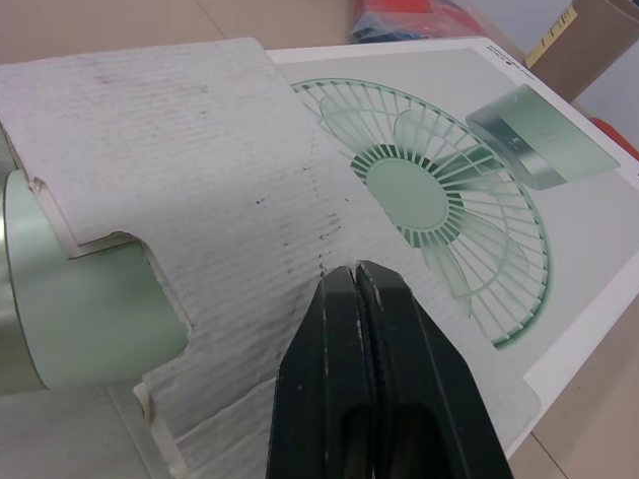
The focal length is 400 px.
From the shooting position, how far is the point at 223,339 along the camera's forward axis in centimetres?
8.6

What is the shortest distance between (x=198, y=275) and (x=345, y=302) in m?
0.035

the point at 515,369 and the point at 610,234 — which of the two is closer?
the point at 515,369

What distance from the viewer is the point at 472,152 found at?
157mm

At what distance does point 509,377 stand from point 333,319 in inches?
2.38

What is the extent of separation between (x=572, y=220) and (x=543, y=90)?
0.320 feet

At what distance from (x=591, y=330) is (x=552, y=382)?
0.092ft

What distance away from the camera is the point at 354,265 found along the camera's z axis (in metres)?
0.109

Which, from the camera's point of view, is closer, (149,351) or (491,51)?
(149,351)

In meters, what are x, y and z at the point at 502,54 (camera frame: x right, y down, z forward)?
(0.105, -0.106, 0.226)

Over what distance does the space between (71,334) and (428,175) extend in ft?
0.385

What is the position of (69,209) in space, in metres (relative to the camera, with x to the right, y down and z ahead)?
(-0.057, -0.007, 0.089)

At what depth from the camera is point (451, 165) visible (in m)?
0.149

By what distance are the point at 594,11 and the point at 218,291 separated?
468mm

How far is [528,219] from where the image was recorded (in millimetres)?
144

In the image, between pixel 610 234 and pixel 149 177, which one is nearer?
pixel 149 177

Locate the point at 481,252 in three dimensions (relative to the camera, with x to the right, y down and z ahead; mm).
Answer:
(52, 4, 128)

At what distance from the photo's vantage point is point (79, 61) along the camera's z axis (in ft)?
0.368

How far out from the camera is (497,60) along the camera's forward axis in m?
0.218

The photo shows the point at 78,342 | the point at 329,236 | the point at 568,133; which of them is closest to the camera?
the point at 78,342

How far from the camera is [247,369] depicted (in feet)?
0.281

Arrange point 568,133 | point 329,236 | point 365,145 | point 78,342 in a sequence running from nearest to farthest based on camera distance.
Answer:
point 78,342
point 329,236
point 365,145
point 568,133

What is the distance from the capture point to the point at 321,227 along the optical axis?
11.2cm
